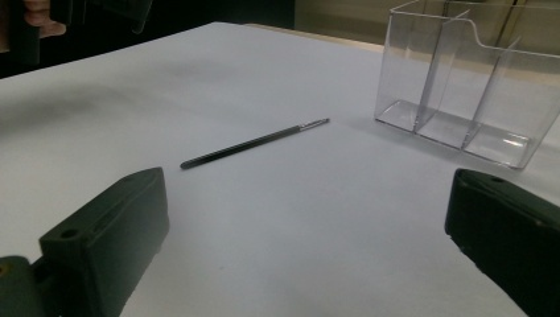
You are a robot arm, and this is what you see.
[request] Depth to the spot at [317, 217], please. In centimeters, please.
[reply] 19.5 centimeters
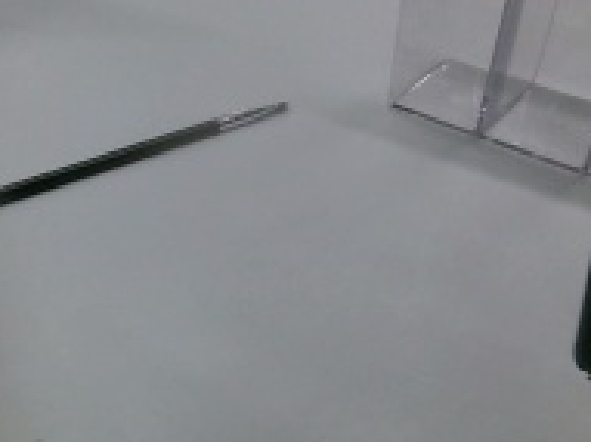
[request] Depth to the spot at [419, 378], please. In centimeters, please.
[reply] 19.3 centimeters
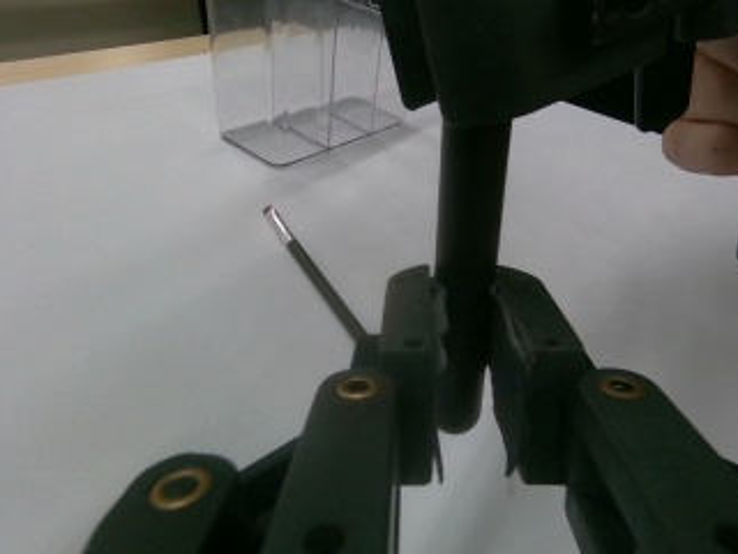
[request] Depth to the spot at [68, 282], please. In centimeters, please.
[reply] 21.5 centimeters
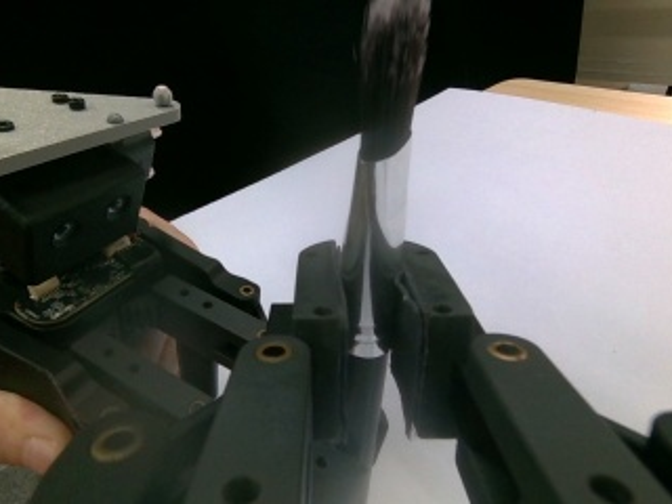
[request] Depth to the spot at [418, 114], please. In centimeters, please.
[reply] 53.2 centimeters
